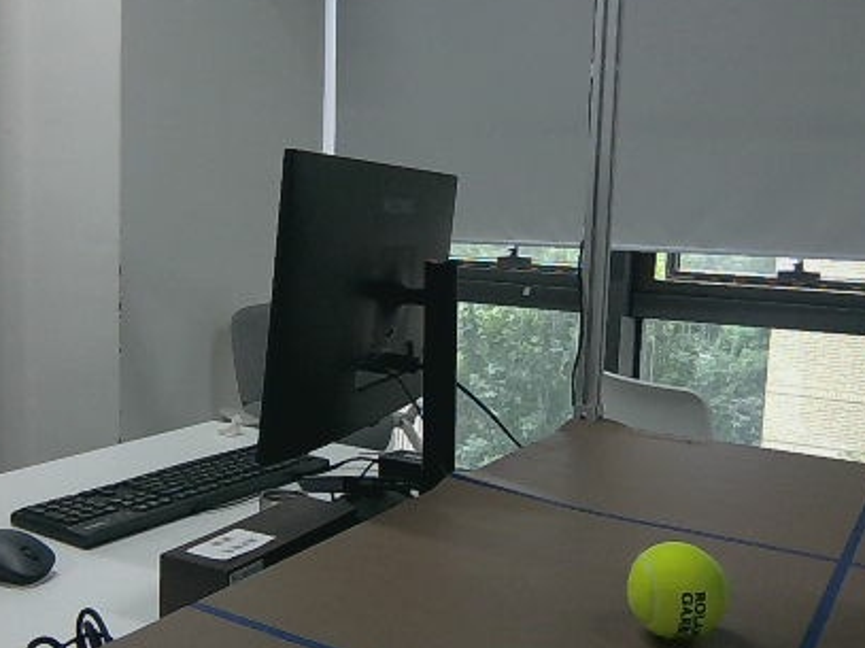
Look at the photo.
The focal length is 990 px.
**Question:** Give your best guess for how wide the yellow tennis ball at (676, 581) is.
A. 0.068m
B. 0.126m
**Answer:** A

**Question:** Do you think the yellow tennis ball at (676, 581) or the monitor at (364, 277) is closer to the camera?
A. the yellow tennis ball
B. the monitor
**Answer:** A

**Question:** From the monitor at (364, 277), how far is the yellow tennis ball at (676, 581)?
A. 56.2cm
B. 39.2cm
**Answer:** A

